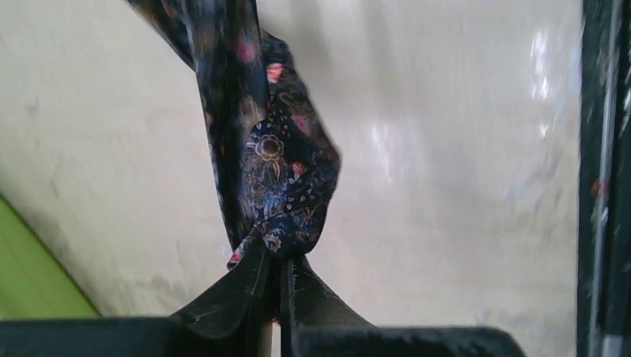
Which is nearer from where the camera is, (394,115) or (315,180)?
(315,180)

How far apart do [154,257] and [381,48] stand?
9.85 inches

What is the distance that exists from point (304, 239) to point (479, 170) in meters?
0.162

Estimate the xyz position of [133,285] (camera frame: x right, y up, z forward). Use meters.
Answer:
(-0.169, -0.099, 0.344)

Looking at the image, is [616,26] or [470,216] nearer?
[616,26]

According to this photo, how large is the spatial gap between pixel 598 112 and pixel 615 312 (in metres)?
0.142

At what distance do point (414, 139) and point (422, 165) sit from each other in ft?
0.061

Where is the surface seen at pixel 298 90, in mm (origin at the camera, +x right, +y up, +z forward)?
(-6, 33, 144)

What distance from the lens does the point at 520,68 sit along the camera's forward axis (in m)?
0.212

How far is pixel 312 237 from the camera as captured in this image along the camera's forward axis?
0.400 feet

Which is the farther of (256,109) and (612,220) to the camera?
(612,220)

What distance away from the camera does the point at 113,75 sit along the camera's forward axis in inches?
10.07

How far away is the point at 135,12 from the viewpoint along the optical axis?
0.769 ft

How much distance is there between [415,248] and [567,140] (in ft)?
0.377

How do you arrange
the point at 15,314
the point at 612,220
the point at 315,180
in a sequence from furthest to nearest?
the point at 15,314
the point at 612,220
the point at 315,180

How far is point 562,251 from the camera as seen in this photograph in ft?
0.835

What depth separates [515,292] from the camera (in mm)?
274

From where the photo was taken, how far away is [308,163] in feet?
0.416

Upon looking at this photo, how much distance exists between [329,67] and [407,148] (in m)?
0.069

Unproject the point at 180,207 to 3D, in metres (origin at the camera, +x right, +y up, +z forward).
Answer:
(-0.106, -0.023, 0.295)

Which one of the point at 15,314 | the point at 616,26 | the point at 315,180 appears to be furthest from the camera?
the point at 15,314

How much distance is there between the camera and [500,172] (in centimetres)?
23.9

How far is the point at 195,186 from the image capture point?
0.284 metres
